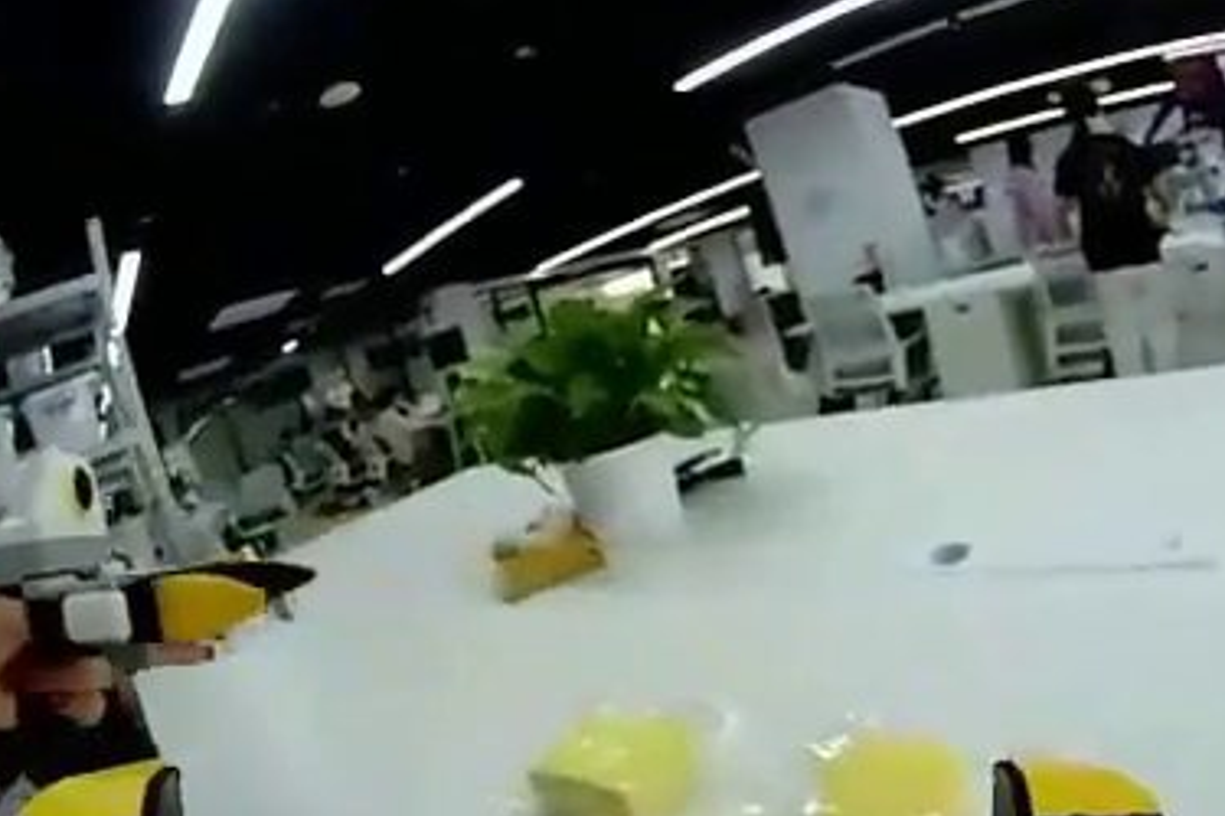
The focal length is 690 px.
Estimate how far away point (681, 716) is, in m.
0.471
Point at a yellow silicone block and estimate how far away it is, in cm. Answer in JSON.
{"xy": [615, 778], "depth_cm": 35.8}
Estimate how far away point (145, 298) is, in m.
4.384
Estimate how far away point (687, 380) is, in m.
0.859
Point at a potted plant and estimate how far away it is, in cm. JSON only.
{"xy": [576, 403], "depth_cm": 78.6}
